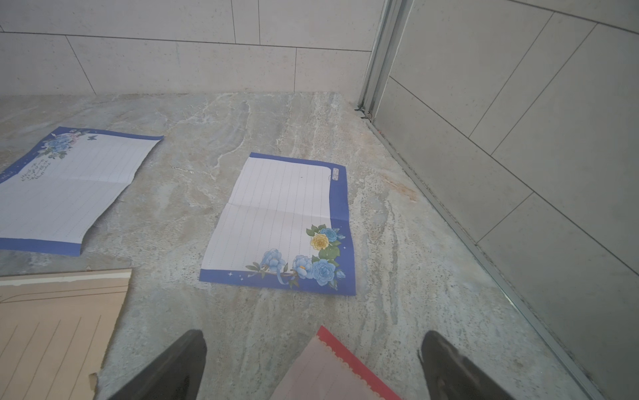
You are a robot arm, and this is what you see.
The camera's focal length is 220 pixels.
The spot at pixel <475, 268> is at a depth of 21.9 cm.
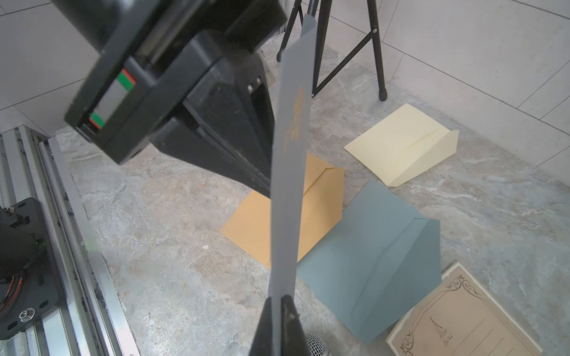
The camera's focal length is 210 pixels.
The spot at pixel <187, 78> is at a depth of 8.2 cm.
